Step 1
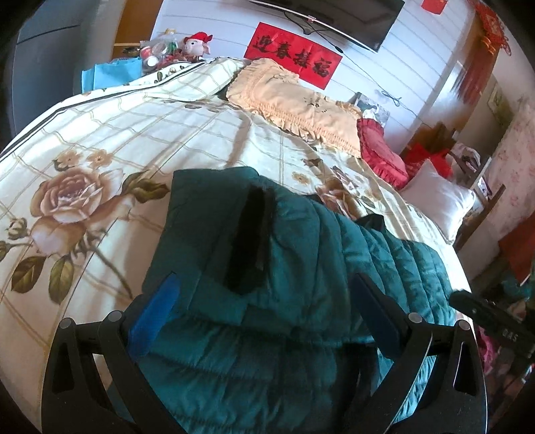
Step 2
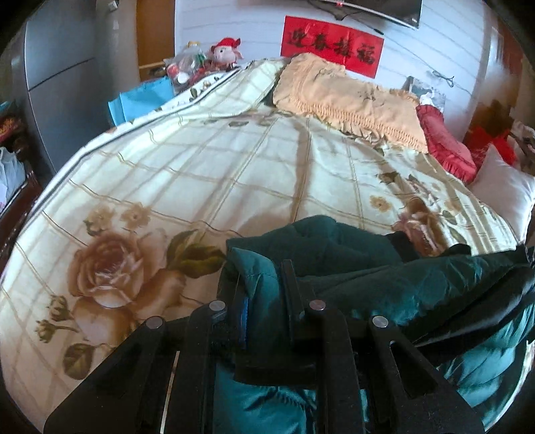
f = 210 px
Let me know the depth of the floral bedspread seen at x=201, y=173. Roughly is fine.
It's 13 in away.
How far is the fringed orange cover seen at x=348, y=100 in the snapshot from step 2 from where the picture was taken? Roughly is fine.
Its depth is about 25 in.
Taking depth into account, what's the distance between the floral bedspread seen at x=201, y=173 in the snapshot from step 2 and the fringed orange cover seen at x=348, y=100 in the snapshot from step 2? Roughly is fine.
Looks like 25 in.
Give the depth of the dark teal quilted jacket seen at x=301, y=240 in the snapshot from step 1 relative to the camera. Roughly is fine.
Close to 7 in.
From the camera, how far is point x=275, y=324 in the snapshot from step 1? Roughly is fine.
The depth is 7 in.
